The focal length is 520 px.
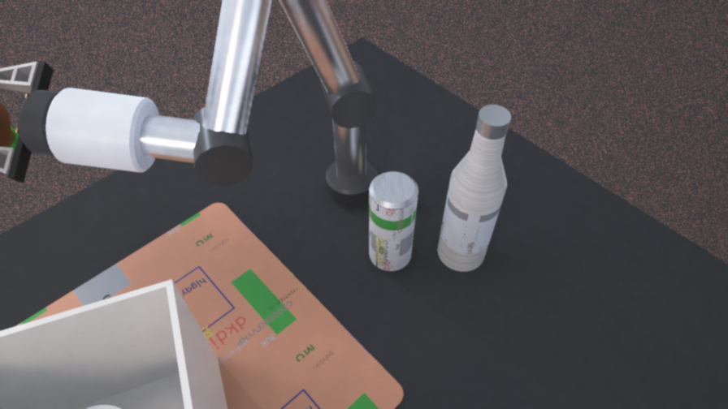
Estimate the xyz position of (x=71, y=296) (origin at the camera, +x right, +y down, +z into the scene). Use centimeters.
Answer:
(-35.5, 11.2, 63.0)

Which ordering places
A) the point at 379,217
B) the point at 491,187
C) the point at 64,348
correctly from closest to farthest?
the point at 64,348, the point at 491,187, the point at 379,217

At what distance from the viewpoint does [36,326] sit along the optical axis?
1.386 ft

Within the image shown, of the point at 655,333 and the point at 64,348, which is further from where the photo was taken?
the point at 655,333

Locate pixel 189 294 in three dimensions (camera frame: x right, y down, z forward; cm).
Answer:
(-21.2, 10.9, 63.1)

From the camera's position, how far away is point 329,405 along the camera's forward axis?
0.55m

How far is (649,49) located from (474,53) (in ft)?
2.31

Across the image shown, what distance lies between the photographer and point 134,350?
1.646ft

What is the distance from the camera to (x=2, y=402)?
0.49m

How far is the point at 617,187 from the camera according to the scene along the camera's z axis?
162.3 centimetres

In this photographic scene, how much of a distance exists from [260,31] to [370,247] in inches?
11.42

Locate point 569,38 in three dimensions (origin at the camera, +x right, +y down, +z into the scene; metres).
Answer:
(0.841, -0.679, 2.123)

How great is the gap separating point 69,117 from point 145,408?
30.4 centimetres

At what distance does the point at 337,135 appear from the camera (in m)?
0.63

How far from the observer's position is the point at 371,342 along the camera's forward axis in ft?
1.94

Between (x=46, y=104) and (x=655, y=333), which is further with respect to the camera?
(x=655, y=333)

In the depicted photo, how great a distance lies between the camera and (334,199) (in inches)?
27.96

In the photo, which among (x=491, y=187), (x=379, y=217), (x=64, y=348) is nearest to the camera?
(x=64, y=348)

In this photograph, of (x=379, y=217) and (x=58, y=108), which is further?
(x=379, y=217)

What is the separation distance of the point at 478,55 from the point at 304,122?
1.43 m

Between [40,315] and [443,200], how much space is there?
1.715 feet

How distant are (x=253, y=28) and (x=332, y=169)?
11.32 inches

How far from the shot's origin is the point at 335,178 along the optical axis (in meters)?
0.70
